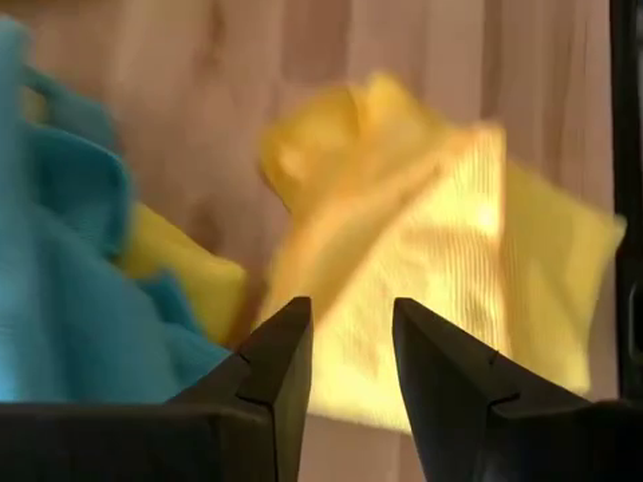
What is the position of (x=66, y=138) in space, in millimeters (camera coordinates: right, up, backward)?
(-106, 43, -178)

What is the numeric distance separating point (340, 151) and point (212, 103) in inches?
3.28

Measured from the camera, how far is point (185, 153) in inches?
9.47

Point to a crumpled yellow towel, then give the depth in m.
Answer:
(423, 255), 0.184 m

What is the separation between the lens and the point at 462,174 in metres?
0.190

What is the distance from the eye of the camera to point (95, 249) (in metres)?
0.159

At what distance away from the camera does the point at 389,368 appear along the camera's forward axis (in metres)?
0.177

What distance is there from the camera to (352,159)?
21.8 centimetres

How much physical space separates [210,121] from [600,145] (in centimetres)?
24.9

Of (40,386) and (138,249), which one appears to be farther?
(138,249)

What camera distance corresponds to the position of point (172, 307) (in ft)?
0.609

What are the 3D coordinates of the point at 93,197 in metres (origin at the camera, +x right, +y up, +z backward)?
(-0.096, 0.018, -0.180)

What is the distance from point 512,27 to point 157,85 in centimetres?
23.1

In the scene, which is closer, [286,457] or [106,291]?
[286,457]

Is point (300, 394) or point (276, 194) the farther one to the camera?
point (276, 194)

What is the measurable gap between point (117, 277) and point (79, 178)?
53 mm

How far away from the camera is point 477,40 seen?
0.283 meters

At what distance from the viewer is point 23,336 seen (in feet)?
0.430
